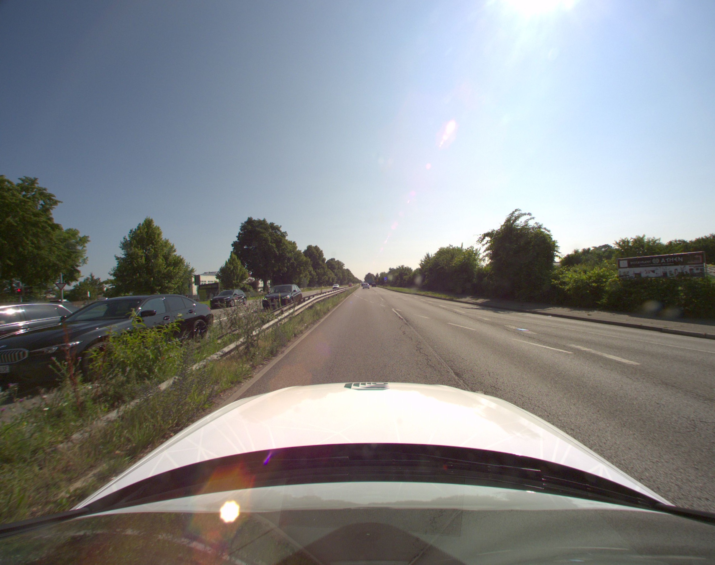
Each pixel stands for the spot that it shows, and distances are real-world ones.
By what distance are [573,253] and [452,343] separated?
208ft

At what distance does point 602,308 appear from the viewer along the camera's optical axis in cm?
1366

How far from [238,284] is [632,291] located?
47.3m

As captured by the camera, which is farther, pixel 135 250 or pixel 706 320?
pixel 135 250

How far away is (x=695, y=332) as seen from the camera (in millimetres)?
8581

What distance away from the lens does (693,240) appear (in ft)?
144

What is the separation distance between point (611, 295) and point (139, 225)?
43.7m

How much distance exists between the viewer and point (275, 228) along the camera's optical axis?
6135cm

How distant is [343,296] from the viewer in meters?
27.2

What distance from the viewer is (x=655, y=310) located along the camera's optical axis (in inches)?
464

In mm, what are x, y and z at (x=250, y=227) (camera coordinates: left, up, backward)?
(23830, 11146, -56652)

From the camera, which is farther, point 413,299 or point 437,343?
point 413,299

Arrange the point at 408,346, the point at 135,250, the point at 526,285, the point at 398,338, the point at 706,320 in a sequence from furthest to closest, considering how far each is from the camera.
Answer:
the point at 135,250, the point at 526,285, the point at 706,320, the point at 398,338, the point at 408,346

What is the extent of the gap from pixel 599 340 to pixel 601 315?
6468mm

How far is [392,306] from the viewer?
1680 centimetres

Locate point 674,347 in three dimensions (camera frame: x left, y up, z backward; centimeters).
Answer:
(-755, -159, -647)

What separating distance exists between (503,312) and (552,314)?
2137 millimetres

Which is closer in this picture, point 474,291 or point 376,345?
point 376,345

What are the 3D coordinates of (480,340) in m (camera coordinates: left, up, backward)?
(-3.10, -1.55, -7.00)

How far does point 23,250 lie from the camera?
23697mm

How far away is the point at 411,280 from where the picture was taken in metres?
60.8

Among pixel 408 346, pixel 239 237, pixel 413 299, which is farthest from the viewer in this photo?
pixel 239 237

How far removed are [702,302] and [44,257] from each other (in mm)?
44062
